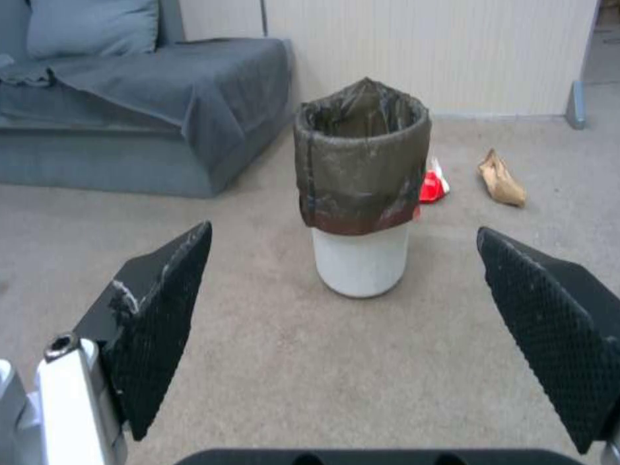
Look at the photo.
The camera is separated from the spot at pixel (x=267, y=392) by 50.1 centimetres.
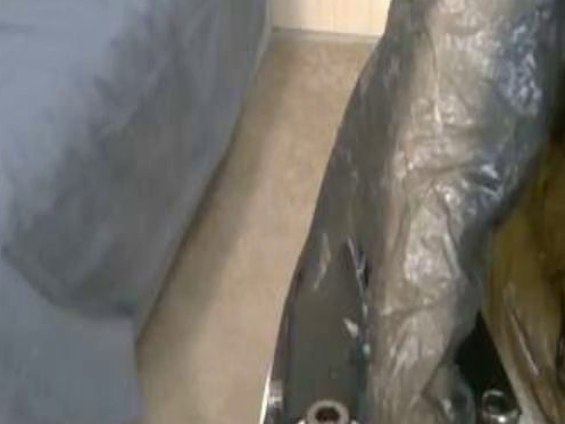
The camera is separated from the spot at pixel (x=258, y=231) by 78.5 centimetres.
